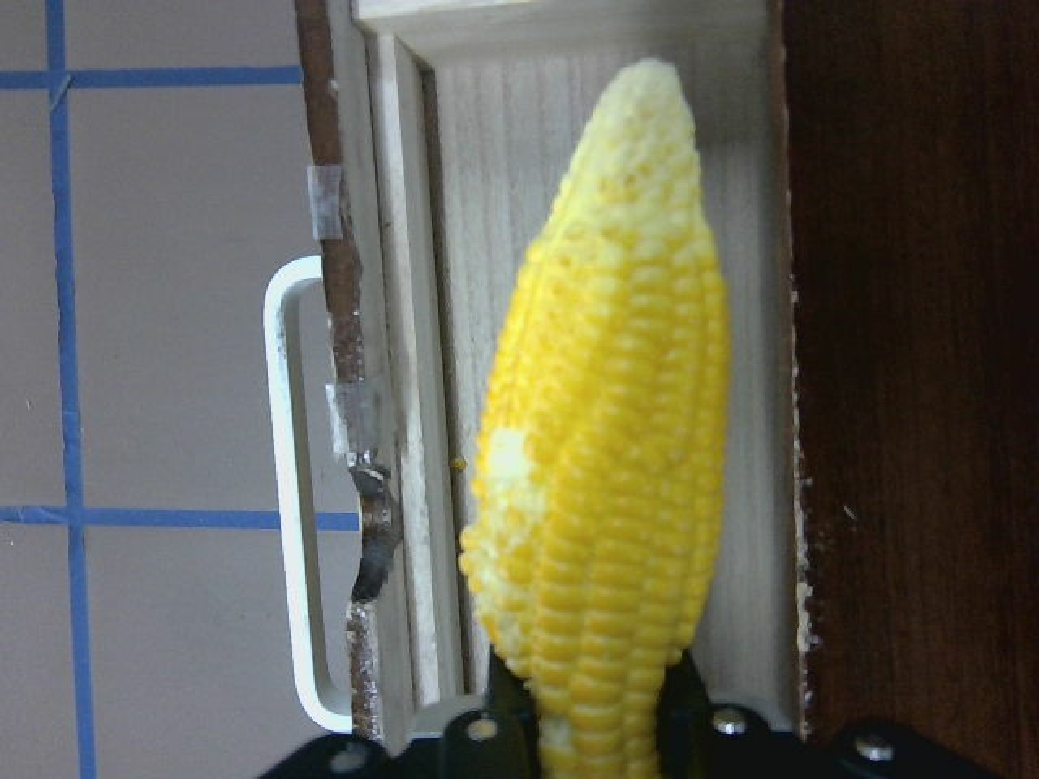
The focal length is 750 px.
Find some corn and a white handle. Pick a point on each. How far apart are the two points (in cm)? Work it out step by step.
Corn: at (590, 544), depth ≈ 11.4 cm
White handle: at (322, 698), depth ≈ 26.8 cm
Difference in the image plane ≈ 11.9 cm
Depth difference = 26.8 - 11.4 = 15.4 cm
Total distance = sqrt(difference in the image plane^2 + depth difference^2) = sqrt(11.9^2 + 15.4^2) = 19.5 cm
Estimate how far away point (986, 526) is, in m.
0.188
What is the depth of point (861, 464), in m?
0.188
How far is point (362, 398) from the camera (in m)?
0.217
